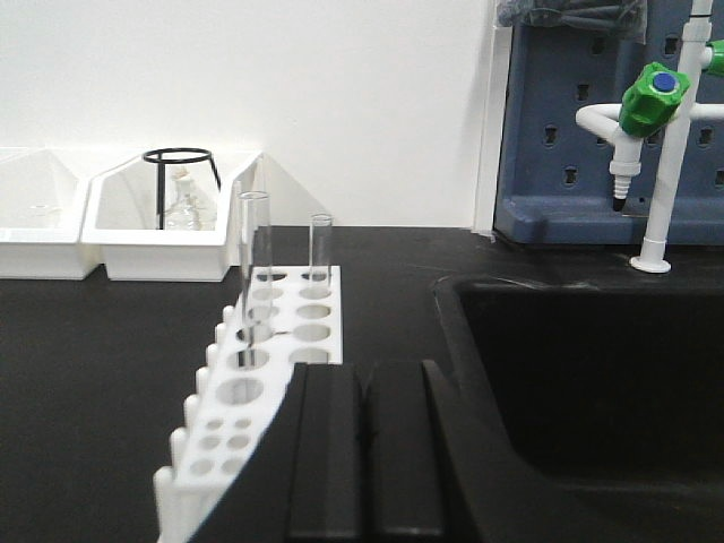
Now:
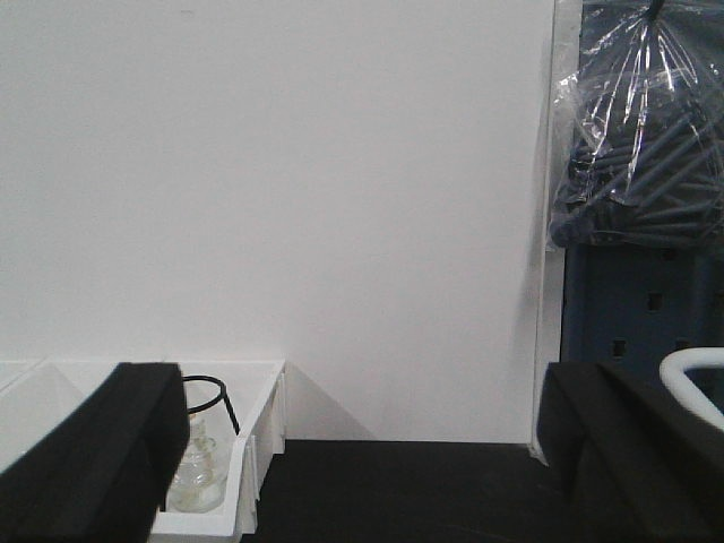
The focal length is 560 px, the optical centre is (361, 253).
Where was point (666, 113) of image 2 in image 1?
out of view
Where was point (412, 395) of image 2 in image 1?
[374, 184]
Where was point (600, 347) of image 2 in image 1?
[534, 133]
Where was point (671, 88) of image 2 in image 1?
out of view
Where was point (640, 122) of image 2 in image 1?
out of view
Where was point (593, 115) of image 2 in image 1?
out of view
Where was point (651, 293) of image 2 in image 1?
[580, 83]
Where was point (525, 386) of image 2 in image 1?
[471, 175]
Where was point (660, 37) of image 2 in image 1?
out of view
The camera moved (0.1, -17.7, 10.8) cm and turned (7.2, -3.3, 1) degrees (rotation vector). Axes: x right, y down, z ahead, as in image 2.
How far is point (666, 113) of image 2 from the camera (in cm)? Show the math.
Match in image 1: out of view, so can't triangulate
Depth ~ 55.0 cm
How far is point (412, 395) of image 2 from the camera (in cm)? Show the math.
Match in image 1: (374, 184)
Lens distortion: small
Without the rotation = (374, 184) rotated by (-7.2, 3.3, -1) degrees = (406, 254)
Disparity in y = 254 - 395 = -141 px
Pixels from centre = 254 - 253 = 1 px
Depth = (focal length * move down - pixels from centre * move ahead) / disparity = (560 * (-17.7) - 1 * 10.8) / (-141) = (-9912 - 10.8) / (-141) = -9922.8 / (-141) = 70.4 cm
